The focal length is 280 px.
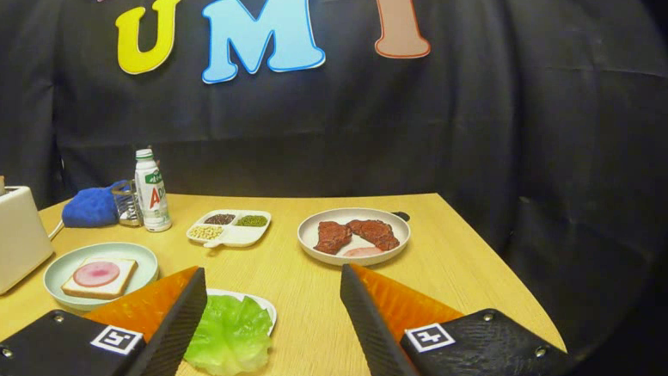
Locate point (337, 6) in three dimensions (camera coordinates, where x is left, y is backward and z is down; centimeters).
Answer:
(-3.2, -53.1, -47.9)

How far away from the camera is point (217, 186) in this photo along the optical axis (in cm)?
71.0

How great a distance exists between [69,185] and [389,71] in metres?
1.235

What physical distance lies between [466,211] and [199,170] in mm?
719

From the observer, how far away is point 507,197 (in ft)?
2.089

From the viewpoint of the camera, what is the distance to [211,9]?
1.814 feet

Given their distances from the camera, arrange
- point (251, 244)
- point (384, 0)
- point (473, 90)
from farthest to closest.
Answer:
point (473, 90) → point (384, 0) → point (251, 244)

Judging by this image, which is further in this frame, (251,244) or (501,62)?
(501,62)

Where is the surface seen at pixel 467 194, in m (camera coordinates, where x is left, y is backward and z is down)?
(-0.337, -0.655, 0.025)

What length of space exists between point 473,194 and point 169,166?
824mm

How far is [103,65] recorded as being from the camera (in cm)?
61.6

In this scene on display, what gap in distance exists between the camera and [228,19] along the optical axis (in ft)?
1.842

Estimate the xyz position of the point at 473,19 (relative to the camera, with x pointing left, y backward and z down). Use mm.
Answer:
(-364, -496, -433)

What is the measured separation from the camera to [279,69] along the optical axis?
59.8cm

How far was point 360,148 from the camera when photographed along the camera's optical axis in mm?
661

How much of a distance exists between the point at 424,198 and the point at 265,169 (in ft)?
1.314

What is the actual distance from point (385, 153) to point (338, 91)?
199 millimetres

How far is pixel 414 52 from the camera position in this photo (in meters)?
0.565

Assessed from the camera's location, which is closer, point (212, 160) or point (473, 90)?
point (473, 90)

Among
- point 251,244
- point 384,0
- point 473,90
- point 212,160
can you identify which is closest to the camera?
point 251,244

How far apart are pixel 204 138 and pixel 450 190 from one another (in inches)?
25.73

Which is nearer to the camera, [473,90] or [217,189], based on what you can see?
[473,90]

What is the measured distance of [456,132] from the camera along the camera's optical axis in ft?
2.083
